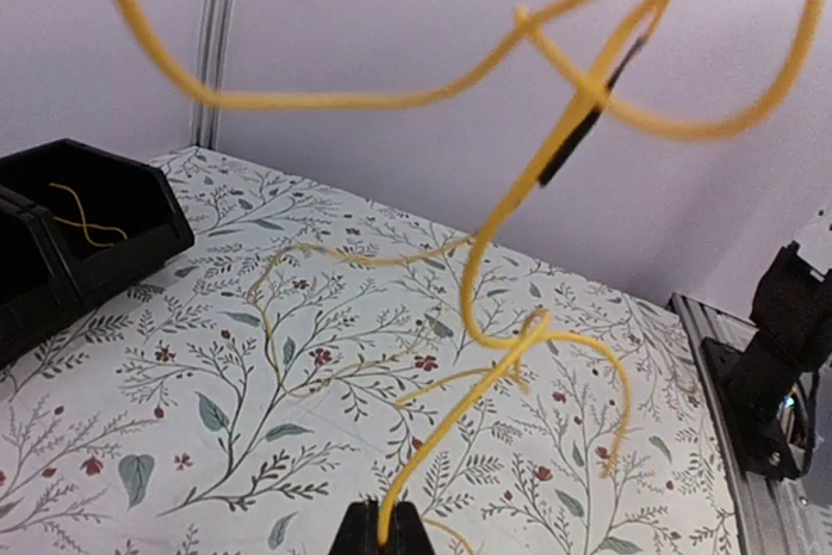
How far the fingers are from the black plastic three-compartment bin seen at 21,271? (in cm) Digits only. 30.5
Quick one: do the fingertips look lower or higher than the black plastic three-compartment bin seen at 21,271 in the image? lower
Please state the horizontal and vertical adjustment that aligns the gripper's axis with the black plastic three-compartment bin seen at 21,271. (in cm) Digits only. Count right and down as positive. [-24.7, 2.3]
